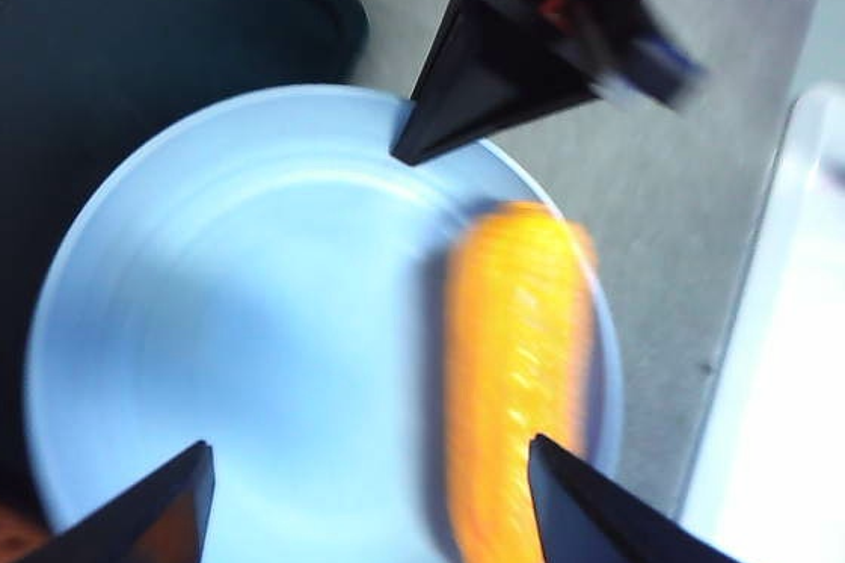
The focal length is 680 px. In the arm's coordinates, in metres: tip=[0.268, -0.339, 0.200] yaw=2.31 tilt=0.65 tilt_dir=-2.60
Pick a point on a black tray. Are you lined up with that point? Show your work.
Black tray: pixel (62, 110)
Where the gripper would land if lowered vertically: (326, 472)
Offset right in the picture ~ -0.113 m
Offset up in the picture ~ 0.153 m
Picture right, in the arm's axes = (cos(yaw), sin(yaw)) = (cos(2.31), sin(2.31)) = (-0.674, 0.739)
Picture up, in the arm's axes = (-sin(yaw), cos(yaw)) = (-0.739, -0.674)
Move = offset right * picture right + offset up * picture up = -0.113 * (-0.674, 0.739) + 0.153 * (-0.739, -0.674) = (-0.037, -0.187) m
Target = tip + move = (0.268, -0.339) + (-0.037, -0.187) = (0.231, -0.526) m
Distance to move = sqrt((-0.037)**2 + (-0.187)**2) = 0.191 m
Lined up (within 0.02 m)? 0.191 >= 0.02, so no
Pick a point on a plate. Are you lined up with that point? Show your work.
Plate: pixel (258, 338)
Where the gripper would land if lowered vertically: (326, 472)
Offset right in the picture ~ -0.025 m
Offset up in the picture ~ 0.046 m
Picture right, in the arm's axes = (cos(yaw), sin(yaw)) = (cos(2.31), sin(2.31)) = (-0.674, 0.739)
Picture up, in the arm's axes = (-sin(yaw), cos(yaw)) = (-0.739, -0.674)
Move = offset right * picture right + offset up * picture up = -0.025 * (-0.674, 0.739) + 0.046 * (-0.739, -0.674) = (-0.017, -0.049) m
Target = tip + move = (0.268, -0.339) + (-0.017, -0.049) = (0.251, -0.388) m
Distance to move = sqrt((-0.017)**2 + (-0.049)**2) = 0.052 m
Lined up (within 0.02 m)? 0.052 >= 0.02, so no
